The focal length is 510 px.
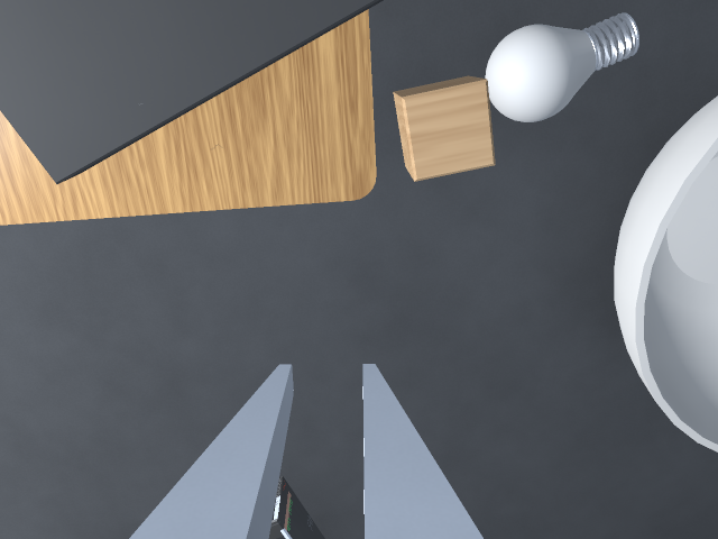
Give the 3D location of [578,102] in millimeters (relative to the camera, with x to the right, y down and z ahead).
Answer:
(95, -72, 223)

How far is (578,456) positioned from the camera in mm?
300

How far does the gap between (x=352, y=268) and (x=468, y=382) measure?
0.092m

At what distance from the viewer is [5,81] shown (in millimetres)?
192

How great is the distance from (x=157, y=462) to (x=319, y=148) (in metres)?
0.199

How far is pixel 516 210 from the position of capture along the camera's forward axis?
9.48 inches

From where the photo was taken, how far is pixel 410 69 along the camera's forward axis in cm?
21.5

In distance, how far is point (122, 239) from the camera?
239mm

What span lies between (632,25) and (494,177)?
0.252 feet

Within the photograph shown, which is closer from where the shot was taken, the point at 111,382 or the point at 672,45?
the point at 672,45

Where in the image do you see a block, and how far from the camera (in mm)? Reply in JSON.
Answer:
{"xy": [445, 127], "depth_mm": 193}

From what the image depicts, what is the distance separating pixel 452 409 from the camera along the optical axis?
28.4cm

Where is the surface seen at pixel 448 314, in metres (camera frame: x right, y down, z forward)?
(0.045, 0.023, 0.261)

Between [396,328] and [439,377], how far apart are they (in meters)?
0.039

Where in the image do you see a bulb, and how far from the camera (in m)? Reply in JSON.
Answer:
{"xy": [553, 64], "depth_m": 0.183}

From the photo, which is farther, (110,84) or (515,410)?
(515,410)

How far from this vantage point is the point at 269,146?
225mm

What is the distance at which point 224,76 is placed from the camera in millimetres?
194
